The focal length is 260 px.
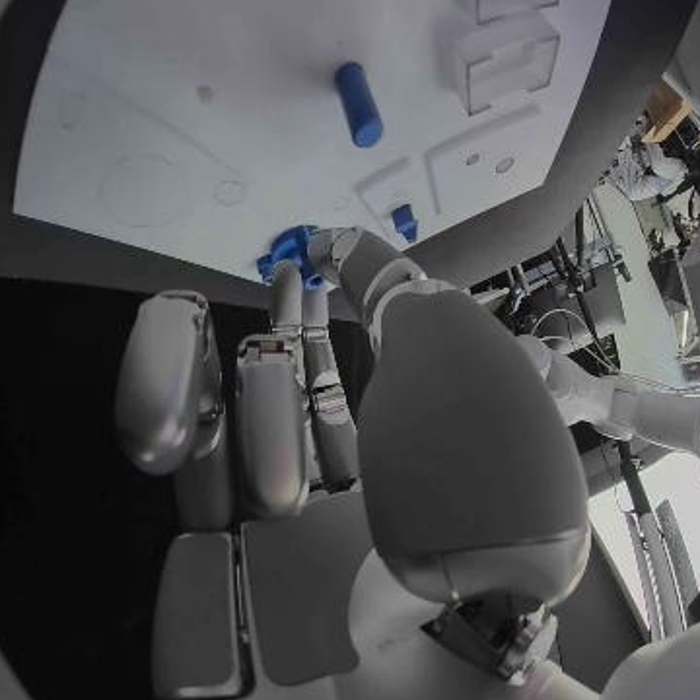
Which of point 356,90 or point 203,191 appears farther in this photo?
point 203,191

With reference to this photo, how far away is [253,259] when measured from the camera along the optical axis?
25.9 cm

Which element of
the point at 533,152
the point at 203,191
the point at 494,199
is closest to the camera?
the point at 203,191

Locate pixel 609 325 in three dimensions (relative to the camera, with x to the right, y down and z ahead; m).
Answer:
(1.498, -0.097, 1.044)

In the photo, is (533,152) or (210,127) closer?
(210,127)

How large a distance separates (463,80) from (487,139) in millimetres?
80

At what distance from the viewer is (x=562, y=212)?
38.9 centimetres

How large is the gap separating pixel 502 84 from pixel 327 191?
0.15 metres

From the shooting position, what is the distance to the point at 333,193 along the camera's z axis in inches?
8.26

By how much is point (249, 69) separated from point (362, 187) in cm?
13.2

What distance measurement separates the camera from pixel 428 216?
286 mm

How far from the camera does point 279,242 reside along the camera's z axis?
0.786 feet

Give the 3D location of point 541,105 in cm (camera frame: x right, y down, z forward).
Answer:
(16.3, -17.1, 14.8)

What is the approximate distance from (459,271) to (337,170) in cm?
44.1

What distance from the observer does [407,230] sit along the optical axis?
0.28 metres

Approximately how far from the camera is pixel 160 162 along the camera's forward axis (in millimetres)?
123

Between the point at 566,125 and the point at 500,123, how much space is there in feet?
0.33

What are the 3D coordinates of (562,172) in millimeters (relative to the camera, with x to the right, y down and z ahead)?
(298, -202, 258)

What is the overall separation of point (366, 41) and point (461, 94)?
2.78 inches

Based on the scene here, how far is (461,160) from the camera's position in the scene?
0.20 metres

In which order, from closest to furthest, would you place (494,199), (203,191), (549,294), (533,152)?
(203,191), (533,152), (494,199), (549,294)

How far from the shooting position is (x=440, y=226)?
12.48 inches

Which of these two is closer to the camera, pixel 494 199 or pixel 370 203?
pixel 370 203
